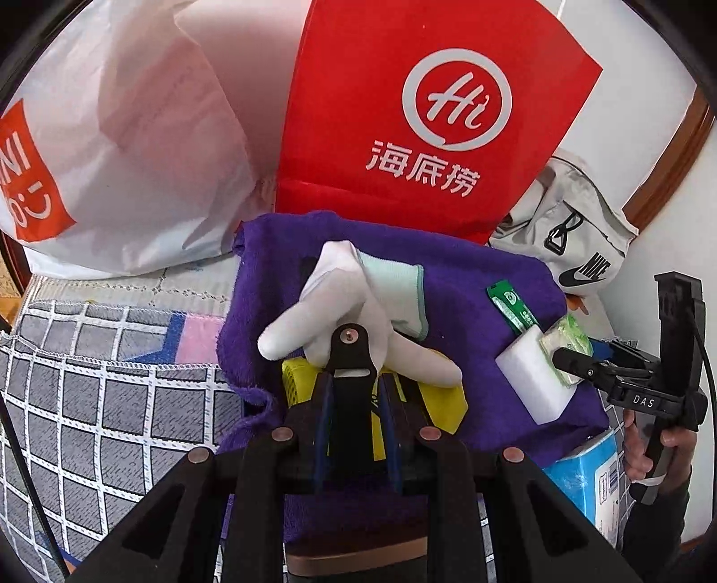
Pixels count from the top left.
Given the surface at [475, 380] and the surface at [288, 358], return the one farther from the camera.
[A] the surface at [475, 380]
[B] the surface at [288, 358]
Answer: A
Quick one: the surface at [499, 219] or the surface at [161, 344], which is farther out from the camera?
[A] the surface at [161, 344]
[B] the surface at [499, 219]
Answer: B
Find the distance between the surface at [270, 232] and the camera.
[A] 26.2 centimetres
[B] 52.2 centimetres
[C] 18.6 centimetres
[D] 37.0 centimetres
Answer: C
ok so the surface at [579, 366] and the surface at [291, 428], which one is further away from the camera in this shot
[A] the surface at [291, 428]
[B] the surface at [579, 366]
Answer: B
